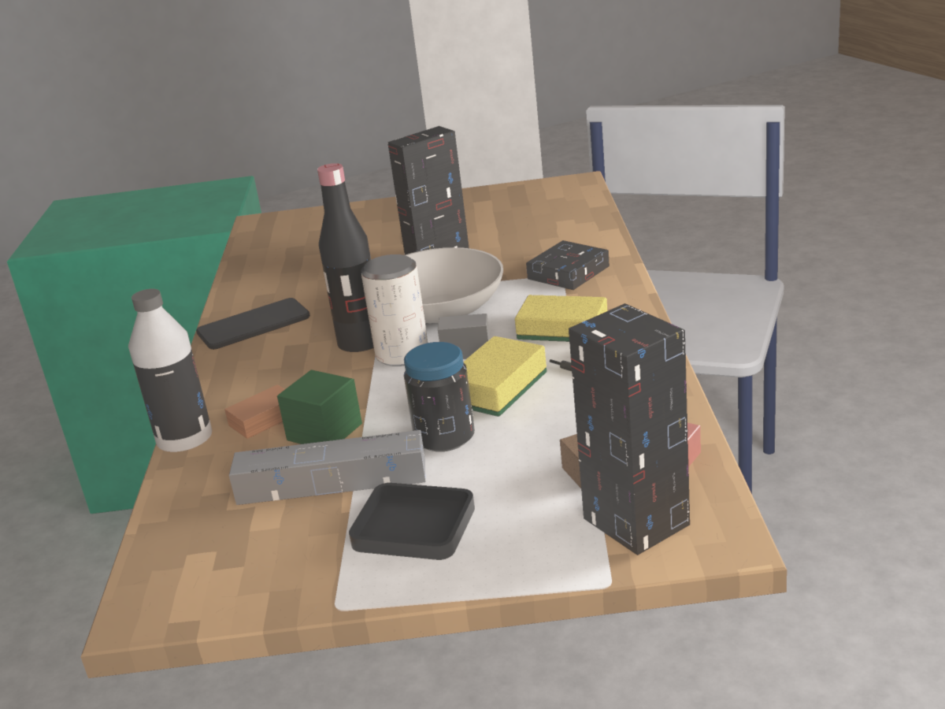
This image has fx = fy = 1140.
Looking through the camera, pixel [475, 402] is about 1.3 metres away.
Out of the cube @ [320, 408] and pixel [260, 338], closest to the camera is the cube @ [320, 408].
Of pixel [542, 347] and the box @ [631, 425], the camera is farther from pixel [542, 347].
The estimated distance from pixel [408, 643] to pixel [316, 109] is 2.9 metres.
The distance from the camera to pixel [316, 109] is 4.7 metres.
Of pixel [16, 16] and pixel [260, 385], the one with the larger depth is pixel [16, 16].
